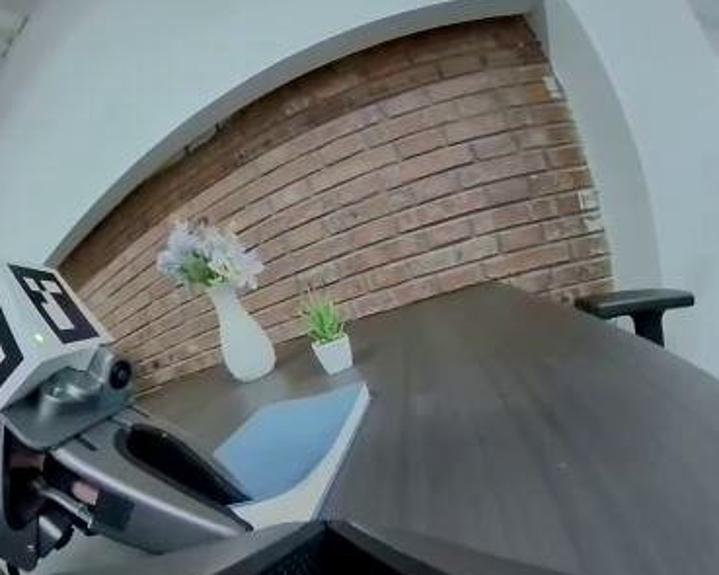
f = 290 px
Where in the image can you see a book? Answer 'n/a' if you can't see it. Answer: (x=281, y=431)
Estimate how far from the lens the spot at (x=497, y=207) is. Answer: The spot at (x=497, y=207) sits about 76 centimetres away.
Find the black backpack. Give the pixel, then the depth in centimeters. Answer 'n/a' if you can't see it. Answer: n/a
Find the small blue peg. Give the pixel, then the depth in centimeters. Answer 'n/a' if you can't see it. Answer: n/a
